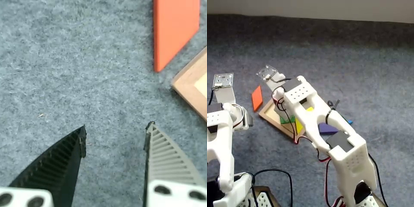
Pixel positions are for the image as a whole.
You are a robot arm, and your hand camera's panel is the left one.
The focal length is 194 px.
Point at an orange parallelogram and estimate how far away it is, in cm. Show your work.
Pixel: (173, 25)
Opposite edges: (153, 36), (192, 36)
Span in the image = 192 − 153 = 39 px
Actual span ≈ 2.3 cm
Distance from the camera = focal length × actual span / span in the image = 194 × 2.3 / 39 = 11.4 cm
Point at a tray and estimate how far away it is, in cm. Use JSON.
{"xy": [200, 74], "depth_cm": 12.3}
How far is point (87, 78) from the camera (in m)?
0.136
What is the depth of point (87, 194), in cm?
15.7
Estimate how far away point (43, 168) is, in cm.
8.9
